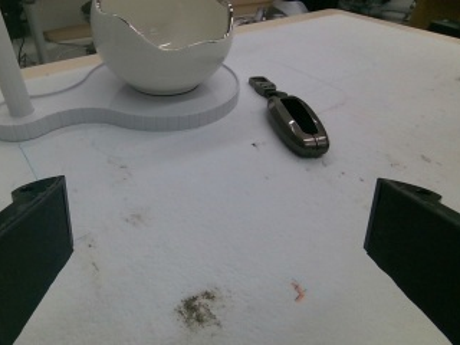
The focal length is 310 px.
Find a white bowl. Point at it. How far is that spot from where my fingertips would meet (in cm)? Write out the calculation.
Where the fingertips would meet: at (213, 193), depth ≈ 11.4 cm
White bowl: at (163, 39), depth ≈ 35.6 cm
Ahead = object depth - fingertip depth = 35.6 - 11.4 = 24.2 cm
Right of the fingertips ≈ -3.7 cm
Down from the fingertips ≈ -16.0 cm
Straight-line distance = sqrt(ahead^2 + right^2 + down^2) = sqrt(24.2^2 + (-3.7)^2 + (-16.0)^2) = 29.2 cm
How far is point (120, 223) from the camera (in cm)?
20.4
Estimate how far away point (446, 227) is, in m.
0.065
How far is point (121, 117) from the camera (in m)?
0.289
